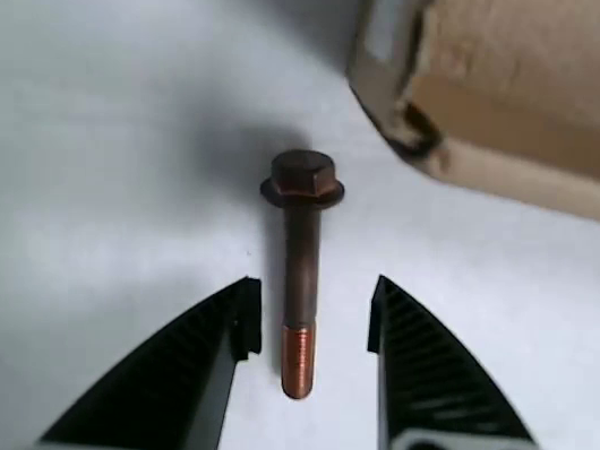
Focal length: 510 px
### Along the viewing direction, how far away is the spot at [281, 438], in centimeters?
17.9 centimeters.

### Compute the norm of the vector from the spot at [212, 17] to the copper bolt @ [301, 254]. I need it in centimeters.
6.7 centimeters.

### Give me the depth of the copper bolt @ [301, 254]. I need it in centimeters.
14.0 centimeters.

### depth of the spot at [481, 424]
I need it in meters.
0.084 meters.

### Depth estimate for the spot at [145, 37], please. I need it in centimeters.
13.4 centimeters.

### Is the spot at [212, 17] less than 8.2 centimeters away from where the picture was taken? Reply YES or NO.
NO.

